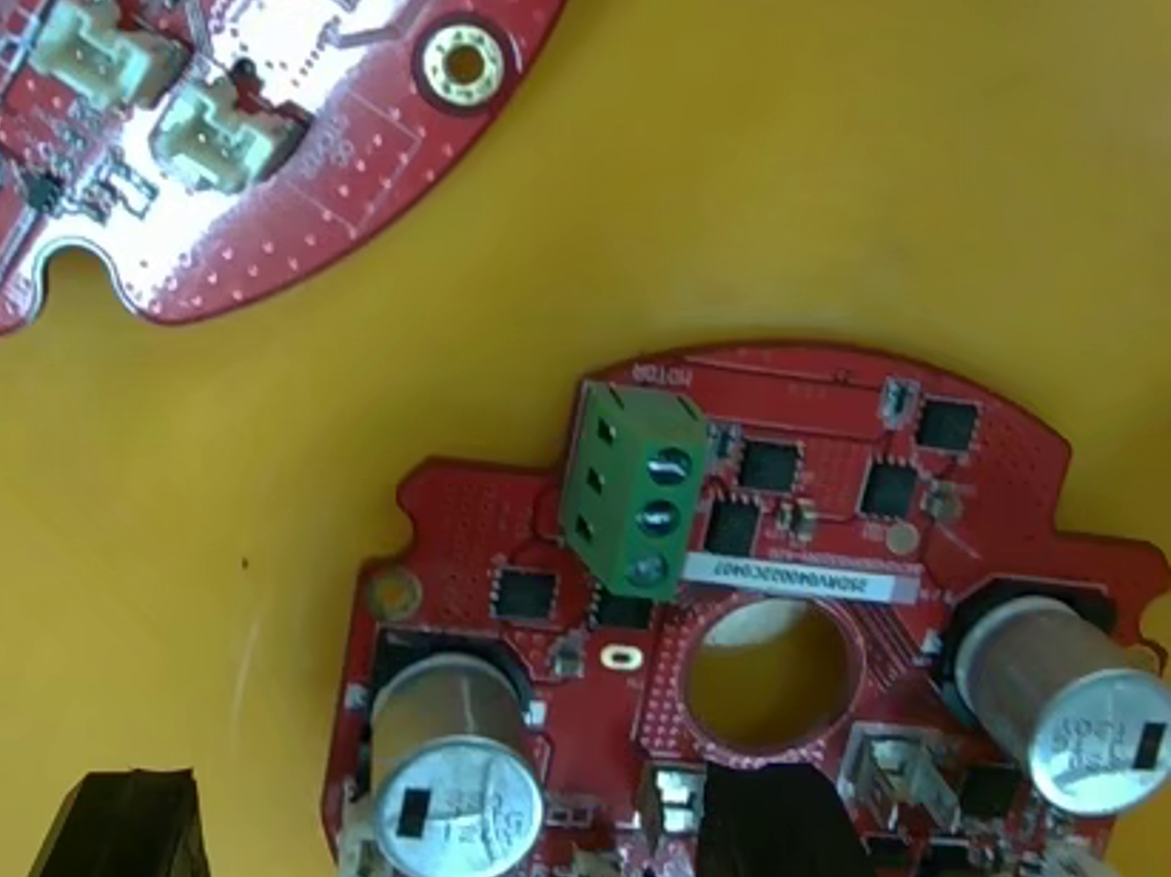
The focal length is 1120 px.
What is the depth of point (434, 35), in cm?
8.6
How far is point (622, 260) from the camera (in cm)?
11.0
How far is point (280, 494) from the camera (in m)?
0.118
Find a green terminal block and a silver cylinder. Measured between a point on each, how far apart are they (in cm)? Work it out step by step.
Green terminal block: at (631, 488), depth ≈ 10.0 cm
Silver cylinder: at (457, 778), depth ≈ 10.1 cm
Offset in the image plane ≈ 3.1 cm
Depth offset = 10.1 - 10.0 = 0.1 cm
Straight-line distance = sqrt(offset in the image plane^2 + depth offset^2) = sqrt(3.1^2 + 0.1^2) = 3.1 cm
